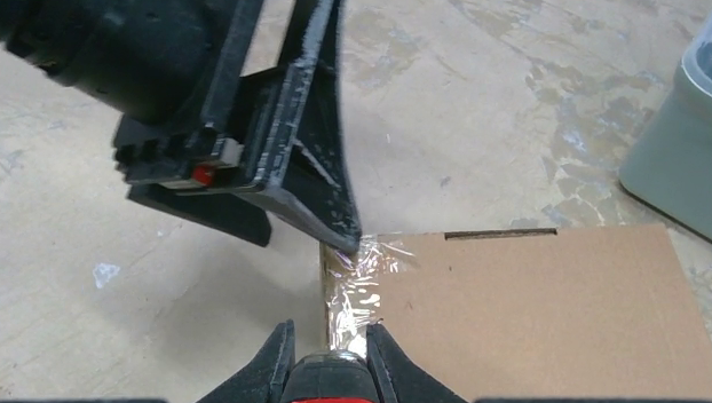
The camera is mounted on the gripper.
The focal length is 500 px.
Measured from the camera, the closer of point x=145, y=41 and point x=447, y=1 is point x=145, y=41.
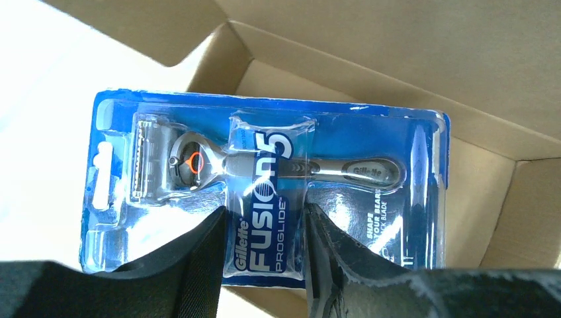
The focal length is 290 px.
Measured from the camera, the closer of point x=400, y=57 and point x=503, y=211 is point x=400, y=57.
